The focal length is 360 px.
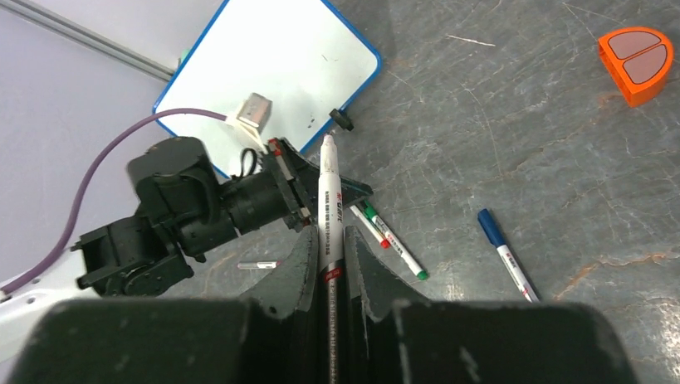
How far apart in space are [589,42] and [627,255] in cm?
21.1

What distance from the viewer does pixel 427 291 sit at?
1.325 ft

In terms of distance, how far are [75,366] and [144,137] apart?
1012mm

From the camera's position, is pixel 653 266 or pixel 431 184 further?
pixel 431 184

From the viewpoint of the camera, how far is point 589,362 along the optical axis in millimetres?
31

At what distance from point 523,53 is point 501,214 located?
0.180 meters

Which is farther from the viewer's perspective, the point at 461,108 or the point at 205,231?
the point at 461,108

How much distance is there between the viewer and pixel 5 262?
2.140 feet

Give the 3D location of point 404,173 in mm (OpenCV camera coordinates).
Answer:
(82, -23, 453)

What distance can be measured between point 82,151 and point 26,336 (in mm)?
643

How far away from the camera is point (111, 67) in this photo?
2.870 feet

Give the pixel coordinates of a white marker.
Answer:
(329,208)

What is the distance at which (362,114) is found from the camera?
20.28 inches

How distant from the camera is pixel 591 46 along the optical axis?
354 millimetres

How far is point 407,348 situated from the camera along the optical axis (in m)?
0.031

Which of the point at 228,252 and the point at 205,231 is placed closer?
the point at 205,231

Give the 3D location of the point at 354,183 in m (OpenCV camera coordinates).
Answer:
(0.017, -0.010, 0.421)

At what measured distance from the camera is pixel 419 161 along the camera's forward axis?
444 mm
